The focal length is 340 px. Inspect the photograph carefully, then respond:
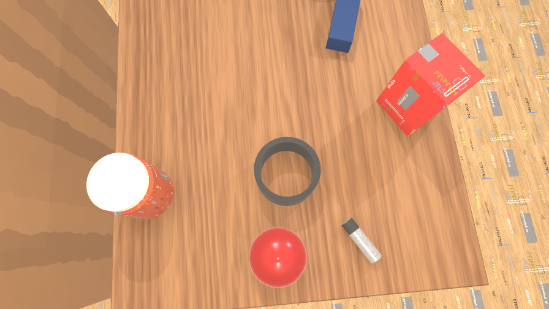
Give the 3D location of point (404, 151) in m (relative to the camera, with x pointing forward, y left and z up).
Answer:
(0.512, -0.198, 0.004)

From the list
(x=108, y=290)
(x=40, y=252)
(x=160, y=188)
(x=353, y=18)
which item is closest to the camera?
(x=160, y=188)

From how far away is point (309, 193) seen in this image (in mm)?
449

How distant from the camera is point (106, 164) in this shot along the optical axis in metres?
0.398

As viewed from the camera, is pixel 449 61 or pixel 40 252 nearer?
pixel 449 61

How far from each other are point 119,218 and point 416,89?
0.450 m

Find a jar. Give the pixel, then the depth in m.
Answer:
(129, 186), 0.392 m

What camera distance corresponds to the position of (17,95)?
55.3 cm

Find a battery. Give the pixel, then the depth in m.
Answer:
(361,240), 0.463 m

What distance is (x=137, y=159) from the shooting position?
0.406m

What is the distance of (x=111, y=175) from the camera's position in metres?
0.395

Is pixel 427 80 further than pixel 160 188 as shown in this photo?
No

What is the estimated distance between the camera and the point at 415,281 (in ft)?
1.529

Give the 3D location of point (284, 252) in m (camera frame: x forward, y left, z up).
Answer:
(0.411, -0.012, -0.120)

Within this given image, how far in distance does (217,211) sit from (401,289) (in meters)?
0.280

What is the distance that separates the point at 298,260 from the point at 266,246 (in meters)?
0.044

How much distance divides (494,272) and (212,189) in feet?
3.668

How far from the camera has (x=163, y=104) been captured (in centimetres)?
53.4

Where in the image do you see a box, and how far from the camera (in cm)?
(427, 84), 40.2 cm

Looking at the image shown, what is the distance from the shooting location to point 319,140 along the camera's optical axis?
0.517 m
